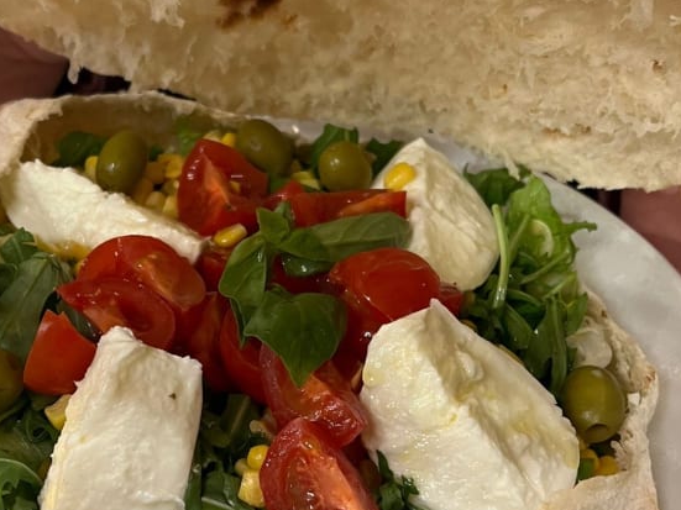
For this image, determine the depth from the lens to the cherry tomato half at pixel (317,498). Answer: 47.5 cm
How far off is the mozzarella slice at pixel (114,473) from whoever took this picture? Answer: 46.9 cm
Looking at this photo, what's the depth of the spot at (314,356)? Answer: 49.5 cm
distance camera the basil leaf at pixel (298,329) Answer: 49.4 cm
